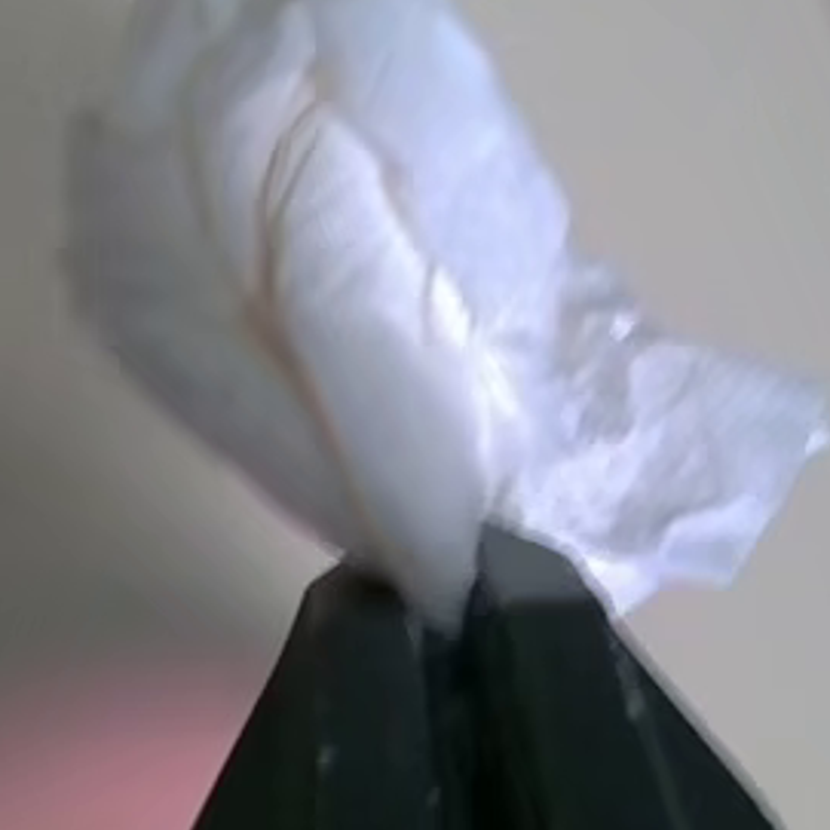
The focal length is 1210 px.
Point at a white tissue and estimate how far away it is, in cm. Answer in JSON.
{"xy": [320, 246], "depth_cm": 7.8}
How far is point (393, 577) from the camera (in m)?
0.081
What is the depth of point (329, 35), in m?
0.081
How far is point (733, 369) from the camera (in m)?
0.117
